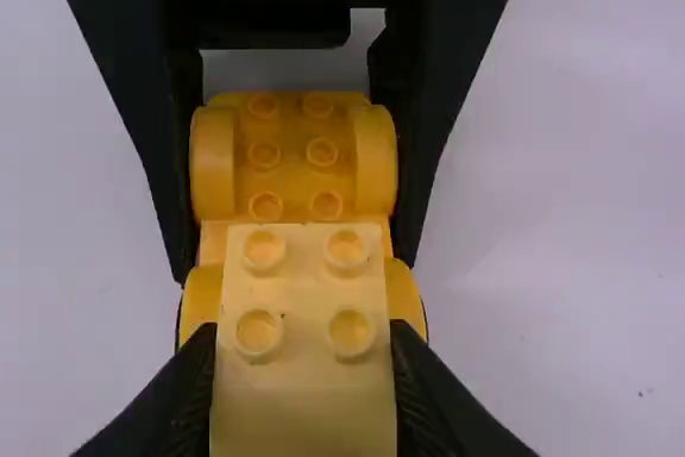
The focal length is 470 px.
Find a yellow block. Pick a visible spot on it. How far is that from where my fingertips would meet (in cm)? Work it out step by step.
Where the fingertips would meet: pixel (309, 348), depth ≈ 9.5 cm
Yellow block: pixel (302, 367), depth ≈ 8.0 cm
Forward = object depth - fingertip depth = 8.0 - 9.5 = -1.5 cm
Right of the fingertips ≈ -0.1 cm
Down from the fingertips ≈ -0.2 cm
Distance = √(forward² + right² + down²) = √((-1.5)² + (-0.1)² + (-0.2)²) = 1.5 cm
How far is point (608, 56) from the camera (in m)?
0.18
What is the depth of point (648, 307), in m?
0.14
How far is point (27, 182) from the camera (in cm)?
15.4
